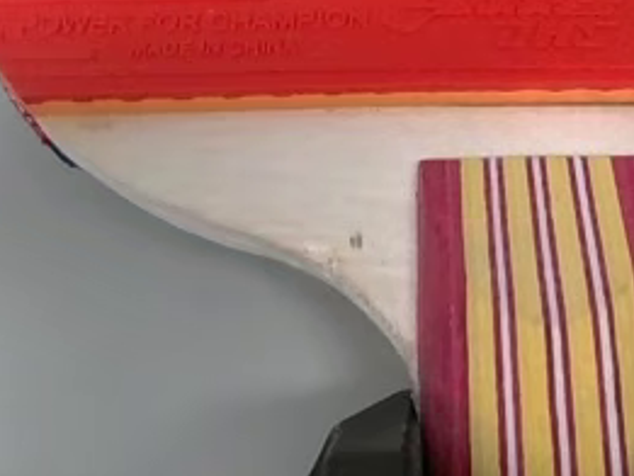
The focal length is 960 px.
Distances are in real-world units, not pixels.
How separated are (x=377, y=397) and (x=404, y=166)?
1.06 inches

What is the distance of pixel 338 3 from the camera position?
0.111 meters

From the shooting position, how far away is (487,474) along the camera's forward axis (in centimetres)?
7.8

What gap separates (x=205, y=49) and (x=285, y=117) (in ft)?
0.041

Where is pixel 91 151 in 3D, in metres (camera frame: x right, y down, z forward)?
(-0.023, -0.009, 0.105)

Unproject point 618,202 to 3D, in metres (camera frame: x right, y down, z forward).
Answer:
(0.031, -0.004, 0.096)

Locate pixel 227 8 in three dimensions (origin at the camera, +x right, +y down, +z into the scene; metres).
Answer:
(-0.009, -0.025, 0.111)

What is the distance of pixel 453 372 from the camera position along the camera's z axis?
3.35 inches

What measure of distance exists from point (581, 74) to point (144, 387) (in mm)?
63

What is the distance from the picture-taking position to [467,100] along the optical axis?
105 millimetres

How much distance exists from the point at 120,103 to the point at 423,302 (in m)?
0.040

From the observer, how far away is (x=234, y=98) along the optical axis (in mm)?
107

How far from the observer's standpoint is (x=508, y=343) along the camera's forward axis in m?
0.085

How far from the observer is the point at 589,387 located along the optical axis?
82 millimetres

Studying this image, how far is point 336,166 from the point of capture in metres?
0.103

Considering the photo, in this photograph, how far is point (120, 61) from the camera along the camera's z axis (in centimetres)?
10.8

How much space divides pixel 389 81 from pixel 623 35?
0.089 ft
